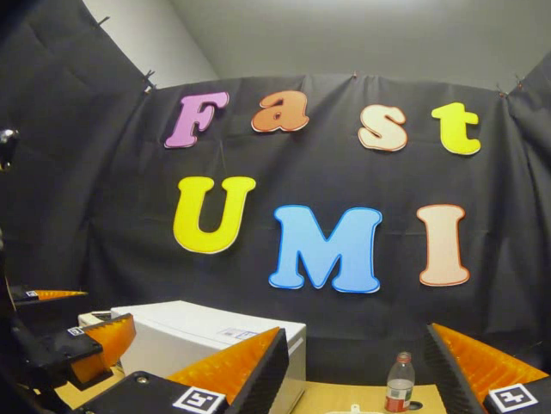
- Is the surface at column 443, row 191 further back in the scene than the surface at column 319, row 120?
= no
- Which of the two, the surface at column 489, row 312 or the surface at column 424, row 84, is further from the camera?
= surface at column 424, row 84
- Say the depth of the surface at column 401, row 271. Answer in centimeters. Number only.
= 73.2
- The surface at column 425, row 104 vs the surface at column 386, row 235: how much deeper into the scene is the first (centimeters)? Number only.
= 14.1
